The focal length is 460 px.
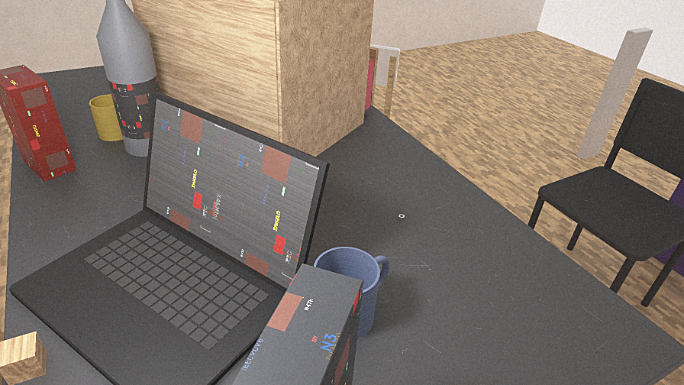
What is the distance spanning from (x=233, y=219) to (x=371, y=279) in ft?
0.717

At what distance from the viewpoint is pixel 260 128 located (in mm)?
857

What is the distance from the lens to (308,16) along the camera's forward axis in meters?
0.777

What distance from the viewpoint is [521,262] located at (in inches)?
29.19

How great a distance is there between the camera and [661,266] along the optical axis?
2.141 meters

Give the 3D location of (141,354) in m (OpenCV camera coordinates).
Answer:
(-0.243, 0.196, 0.560)

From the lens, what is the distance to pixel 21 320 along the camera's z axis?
23.78 inches

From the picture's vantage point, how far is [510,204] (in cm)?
247.5

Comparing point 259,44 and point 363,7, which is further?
point 363,7

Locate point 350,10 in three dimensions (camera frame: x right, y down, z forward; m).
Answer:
(0.015, -0.347, 0.880)

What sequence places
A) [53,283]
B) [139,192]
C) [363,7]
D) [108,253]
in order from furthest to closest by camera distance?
[363,7] > [139,192] > [108,253] > [53,283]

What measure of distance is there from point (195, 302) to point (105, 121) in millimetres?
526

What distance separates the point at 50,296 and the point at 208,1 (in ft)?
1.691

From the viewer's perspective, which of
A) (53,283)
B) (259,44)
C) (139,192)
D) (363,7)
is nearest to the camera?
(53,283)

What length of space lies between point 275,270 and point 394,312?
0.176 m

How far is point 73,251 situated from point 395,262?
48.9cm

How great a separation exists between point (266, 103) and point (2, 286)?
1.686m

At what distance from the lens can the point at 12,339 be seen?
0.539 m

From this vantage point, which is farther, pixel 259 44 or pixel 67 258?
pixel 259 44

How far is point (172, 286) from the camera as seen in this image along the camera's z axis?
648 mm

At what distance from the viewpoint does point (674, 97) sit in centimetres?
164.5

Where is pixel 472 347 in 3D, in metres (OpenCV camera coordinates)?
(0.172, 0.204, 0.605)
